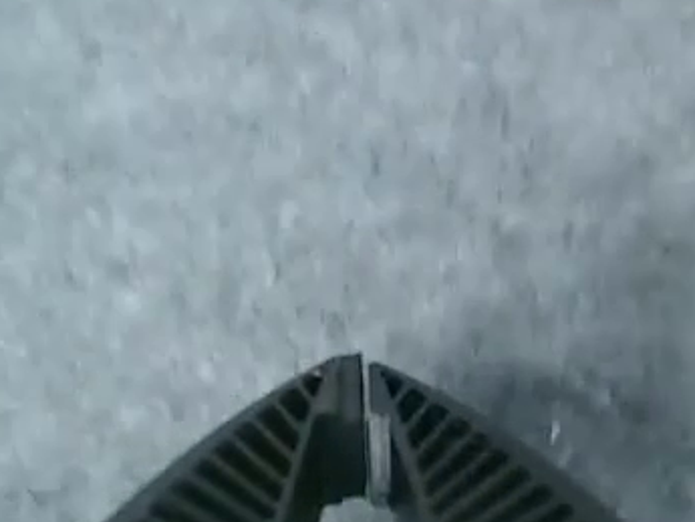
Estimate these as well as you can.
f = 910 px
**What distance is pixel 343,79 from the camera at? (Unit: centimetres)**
~18.2 centimetres.

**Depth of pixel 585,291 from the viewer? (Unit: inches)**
~6.6 inches.

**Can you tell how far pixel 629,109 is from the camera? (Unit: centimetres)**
~17.7 centimetres.

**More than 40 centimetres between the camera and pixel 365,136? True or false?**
False.

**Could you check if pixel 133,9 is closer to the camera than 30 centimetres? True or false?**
True.

